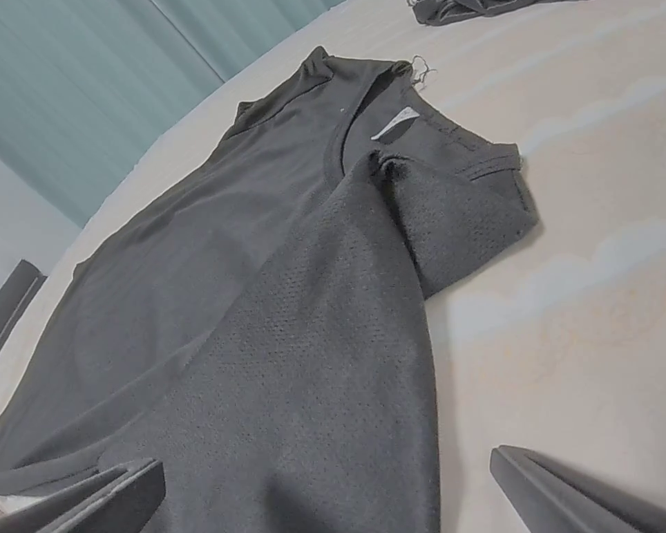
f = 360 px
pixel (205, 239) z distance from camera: 265 millimetres.
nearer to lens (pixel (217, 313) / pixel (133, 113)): Pixel (217, 313).
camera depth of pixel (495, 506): 70 millimetres.
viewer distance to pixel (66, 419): 224 millimetres.
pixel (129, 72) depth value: 1539 millimetres.
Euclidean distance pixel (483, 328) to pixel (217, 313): 142 millimetres.
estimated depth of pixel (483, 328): 104 millimetres.
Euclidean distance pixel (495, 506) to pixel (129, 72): 2095 millimetres.
